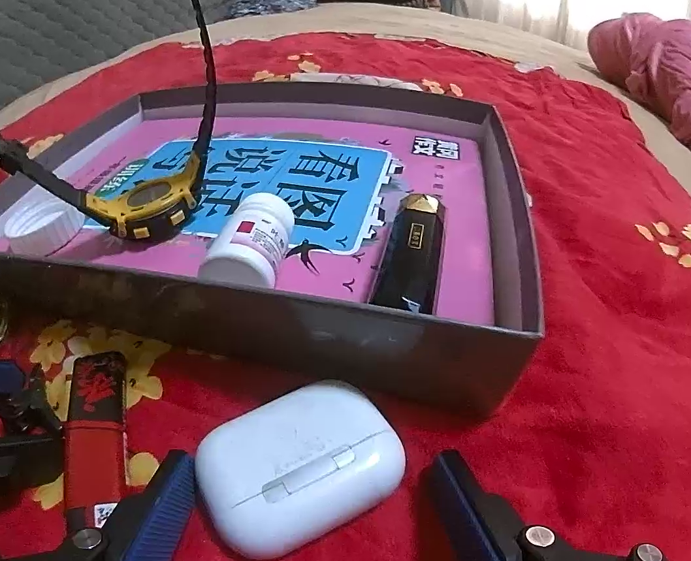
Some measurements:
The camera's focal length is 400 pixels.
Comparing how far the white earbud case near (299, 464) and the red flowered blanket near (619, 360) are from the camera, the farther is the red flowered blanket.
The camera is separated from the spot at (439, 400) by 12.3 cm.
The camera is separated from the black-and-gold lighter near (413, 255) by 13.4 cm.
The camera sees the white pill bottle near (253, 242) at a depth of 13.2 cm.
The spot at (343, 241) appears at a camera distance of 17.6 cm.
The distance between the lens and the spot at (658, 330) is 15.9 cm.
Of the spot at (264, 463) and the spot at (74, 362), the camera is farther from the spot at (74, 362).
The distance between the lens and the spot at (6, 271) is 13.7 cm.
